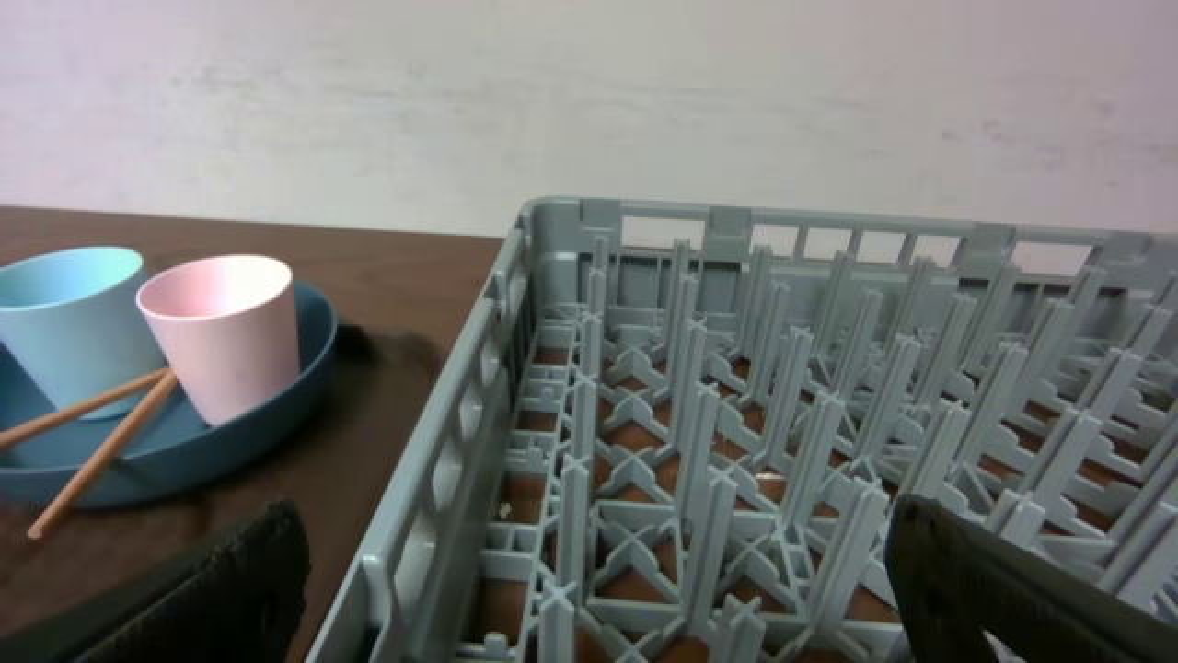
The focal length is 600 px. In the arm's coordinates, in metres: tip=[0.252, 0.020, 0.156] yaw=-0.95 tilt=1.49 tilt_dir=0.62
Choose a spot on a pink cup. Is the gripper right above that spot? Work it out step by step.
Pink cup: pixel (218, 332)
Where the gripper would land: below the picture
Error right in the picture ≈ -0.181 m
Error up in the picture ≈ 0.189 m
Picture right, in the arm's axes = (cos(yaw), sin(yaw)) = (cos(-0.95), sin(-0.95)) = (0.582, -0.813)
Picture up, in the arm's axes = (-sin(yaw), cos(yaw)) = (0.813, 0.582)
Move = error right × picture right + error up × picture up = -0.181 × (0.582, -0.813) + 0.189 × (0.813, 0.582) = (0.048, 0.257) m
New position = tip + move = (0.252, 0.020) + (0.048, 0.257) = (0.300, 0.277) m
Distance to move = √(0.048² + 0.257²) = 0.261 m
Lined up (within 0.02 m)? 0.261 ≥ 0.02, so no
